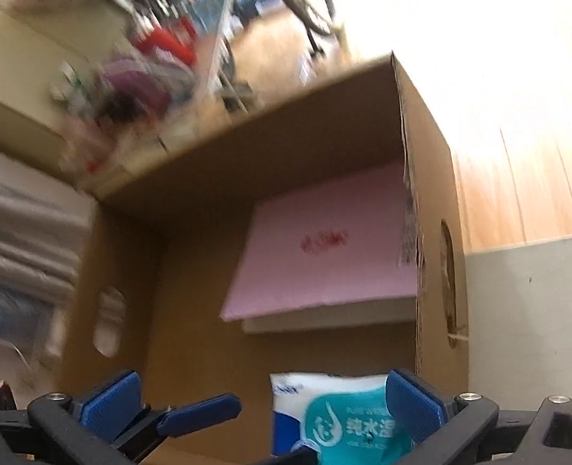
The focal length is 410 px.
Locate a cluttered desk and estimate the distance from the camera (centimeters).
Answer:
(138, 82), 83.6 centimeters

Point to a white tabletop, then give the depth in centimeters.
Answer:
(555, 339), 20.9 centimeters

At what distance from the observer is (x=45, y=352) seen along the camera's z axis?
1.110m

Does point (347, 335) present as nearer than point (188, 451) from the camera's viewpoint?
Yes

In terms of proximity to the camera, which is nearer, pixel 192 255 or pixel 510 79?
pixel 192 255

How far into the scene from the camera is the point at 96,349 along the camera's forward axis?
395 mm

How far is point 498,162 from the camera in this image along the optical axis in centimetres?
83.8

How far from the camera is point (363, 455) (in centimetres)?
20.0

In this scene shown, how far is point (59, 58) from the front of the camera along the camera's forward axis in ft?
3.765

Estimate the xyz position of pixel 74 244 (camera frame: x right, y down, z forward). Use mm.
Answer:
(-650, 24, 1143)

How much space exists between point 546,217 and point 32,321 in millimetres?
1427

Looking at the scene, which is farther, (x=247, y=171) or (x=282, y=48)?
(x=282, y=48)

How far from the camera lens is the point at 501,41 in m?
0.947

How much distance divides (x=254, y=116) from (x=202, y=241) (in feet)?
0.640

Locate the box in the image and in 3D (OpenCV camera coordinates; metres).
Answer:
(431, 209), at (0.078, -0.013, 0.211)

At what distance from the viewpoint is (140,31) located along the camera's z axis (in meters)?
0.792

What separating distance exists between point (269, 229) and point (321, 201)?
56mm

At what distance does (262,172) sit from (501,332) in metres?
0.239

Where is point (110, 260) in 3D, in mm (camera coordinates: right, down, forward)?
(-199, 29, 435)

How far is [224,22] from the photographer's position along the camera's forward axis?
923mm
